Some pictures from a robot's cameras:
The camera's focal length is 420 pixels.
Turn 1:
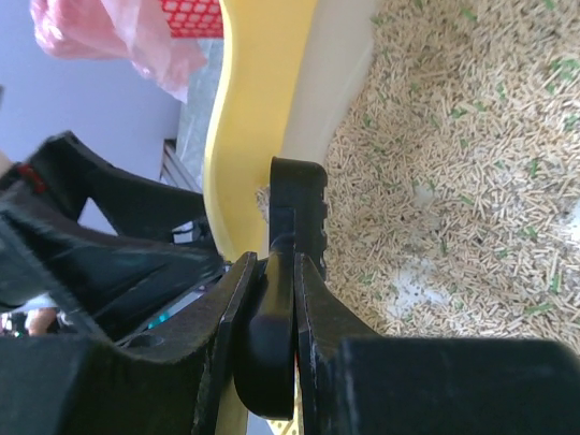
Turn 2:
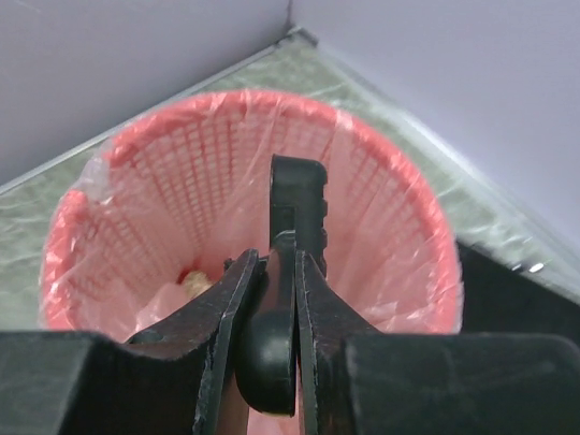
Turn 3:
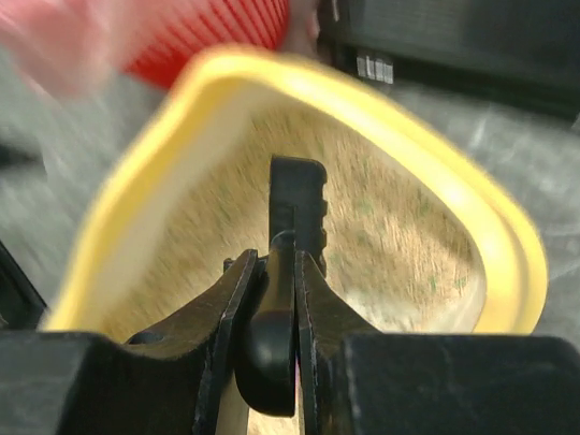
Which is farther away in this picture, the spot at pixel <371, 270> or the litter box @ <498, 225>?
spot at pixel <371, 270>

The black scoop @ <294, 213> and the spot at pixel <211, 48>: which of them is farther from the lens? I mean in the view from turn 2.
spot at pixel <211, 48>

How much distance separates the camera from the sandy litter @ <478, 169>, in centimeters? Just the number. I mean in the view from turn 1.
25.7

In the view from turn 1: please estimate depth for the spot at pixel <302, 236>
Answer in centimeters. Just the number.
18.9

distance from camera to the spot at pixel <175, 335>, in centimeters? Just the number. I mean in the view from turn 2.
8.0

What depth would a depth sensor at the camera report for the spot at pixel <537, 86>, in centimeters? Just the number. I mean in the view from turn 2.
45.2

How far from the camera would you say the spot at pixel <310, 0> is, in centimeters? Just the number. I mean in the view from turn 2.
64.2

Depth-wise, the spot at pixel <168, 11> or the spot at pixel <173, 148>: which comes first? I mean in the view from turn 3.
spot at pixel <168, 11>

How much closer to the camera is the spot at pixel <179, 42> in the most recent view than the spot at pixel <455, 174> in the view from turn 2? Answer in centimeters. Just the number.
31.8

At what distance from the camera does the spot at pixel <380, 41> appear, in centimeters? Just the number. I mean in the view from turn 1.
29.5

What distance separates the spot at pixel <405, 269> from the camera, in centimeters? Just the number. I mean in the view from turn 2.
29.6

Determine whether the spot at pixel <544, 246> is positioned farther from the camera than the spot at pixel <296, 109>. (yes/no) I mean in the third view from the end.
no

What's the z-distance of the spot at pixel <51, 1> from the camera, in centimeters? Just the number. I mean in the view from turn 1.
22.1

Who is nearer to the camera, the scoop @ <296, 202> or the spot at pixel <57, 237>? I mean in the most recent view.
scoop @ <296, 202>

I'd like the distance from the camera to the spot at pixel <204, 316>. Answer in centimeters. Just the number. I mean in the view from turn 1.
9.1

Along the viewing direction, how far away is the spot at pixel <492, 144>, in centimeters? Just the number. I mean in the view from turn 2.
54.1

